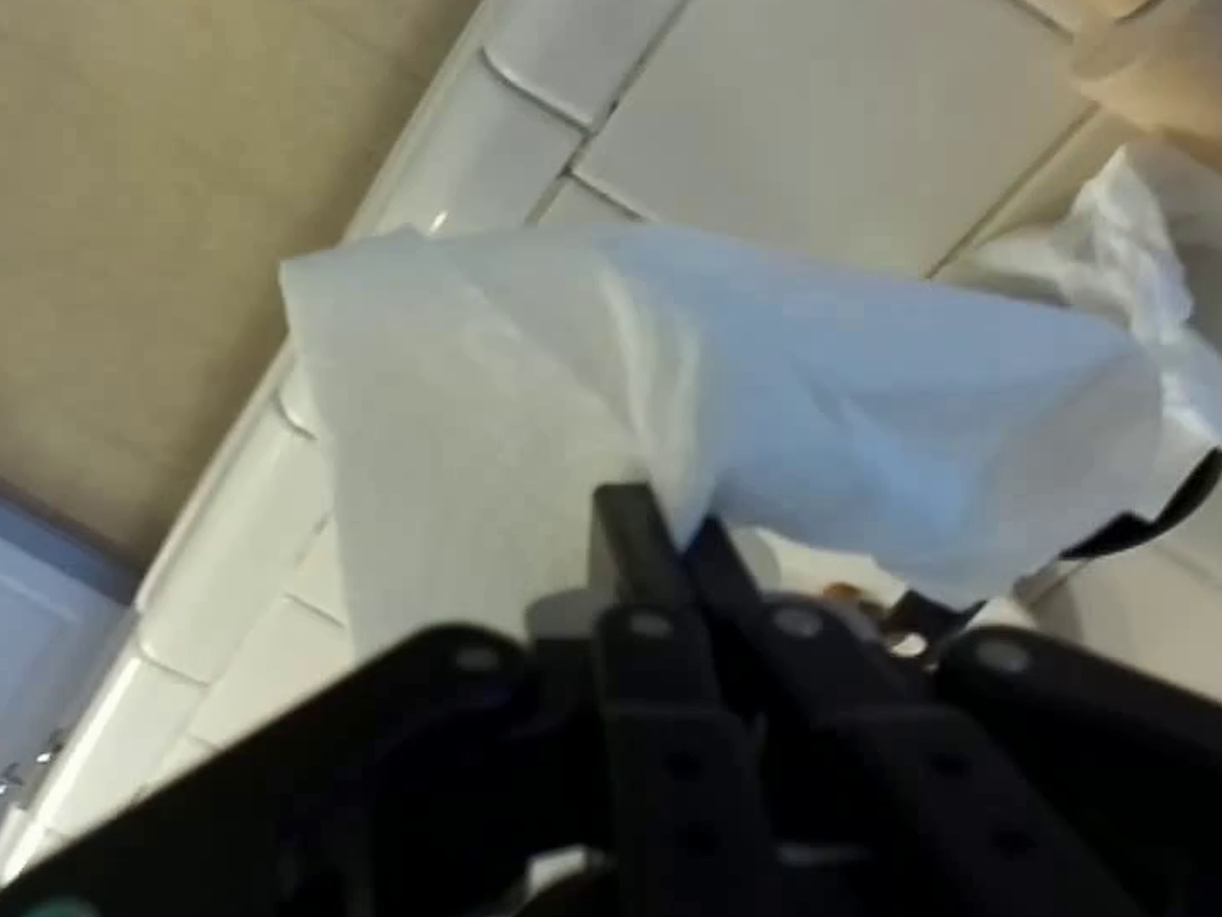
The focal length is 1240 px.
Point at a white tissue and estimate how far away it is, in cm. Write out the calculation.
Location: (900, 420)
Endpoints: (325, 448), (1160, 379)
Size in pixels = √((1160 − 325)² + (448 − 379)²) = 838 px
True size ≈ 12.2 cm
Distance = focal length × true size ÷ size in pixels = 1240 × 12.2 ÷ 838 = 18.1 cm
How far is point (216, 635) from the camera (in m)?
0.541
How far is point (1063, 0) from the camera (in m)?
0.337
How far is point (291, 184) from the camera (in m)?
1.439
